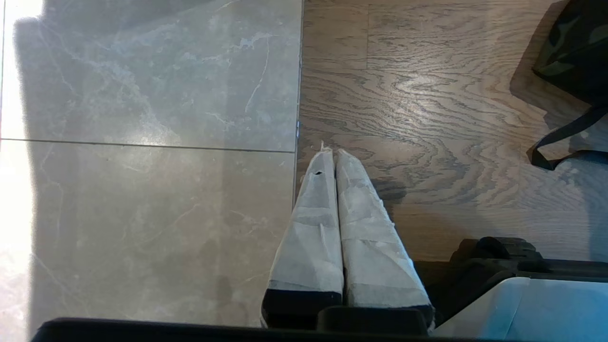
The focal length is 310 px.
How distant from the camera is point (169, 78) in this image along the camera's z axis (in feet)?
1.984

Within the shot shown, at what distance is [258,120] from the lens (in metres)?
0.601

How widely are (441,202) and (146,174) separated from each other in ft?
1.931

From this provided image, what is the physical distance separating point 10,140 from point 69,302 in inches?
14.02

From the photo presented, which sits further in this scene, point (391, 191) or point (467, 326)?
point (391, 191)

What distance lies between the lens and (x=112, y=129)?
60.9 centimetres

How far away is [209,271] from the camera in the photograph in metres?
0.604

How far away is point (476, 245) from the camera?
57.7 cm

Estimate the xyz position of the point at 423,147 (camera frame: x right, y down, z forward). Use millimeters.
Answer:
(227, -56, 595)

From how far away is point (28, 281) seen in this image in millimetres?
633

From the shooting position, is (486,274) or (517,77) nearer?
(486,274)

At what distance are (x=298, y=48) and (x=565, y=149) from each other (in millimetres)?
554

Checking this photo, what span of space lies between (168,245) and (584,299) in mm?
645

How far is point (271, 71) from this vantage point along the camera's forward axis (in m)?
0.601

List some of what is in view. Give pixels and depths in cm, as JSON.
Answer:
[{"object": "bag", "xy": [574, 42], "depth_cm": 52.4}]

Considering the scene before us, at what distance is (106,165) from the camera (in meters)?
0.610

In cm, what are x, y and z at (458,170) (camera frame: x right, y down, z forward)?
(29.5, -1.0, 59.4)
